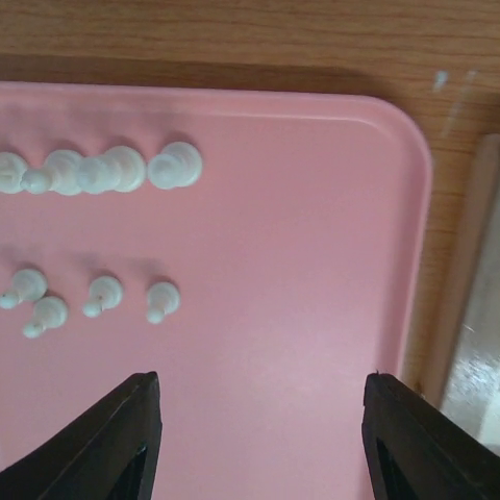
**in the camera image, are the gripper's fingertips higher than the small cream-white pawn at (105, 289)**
no

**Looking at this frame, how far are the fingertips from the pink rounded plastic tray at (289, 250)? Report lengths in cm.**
10 cm

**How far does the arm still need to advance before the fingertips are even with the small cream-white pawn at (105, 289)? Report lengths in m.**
0.09 m

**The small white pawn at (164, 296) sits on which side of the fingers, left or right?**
left

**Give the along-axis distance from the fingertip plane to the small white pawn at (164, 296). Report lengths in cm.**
9 cm

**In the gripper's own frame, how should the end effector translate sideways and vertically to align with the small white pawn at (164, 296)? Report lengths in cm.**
5 cm left / 3 cm down

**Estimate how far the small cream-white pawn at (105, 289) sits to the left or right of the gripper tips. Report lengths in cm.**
7 cm left

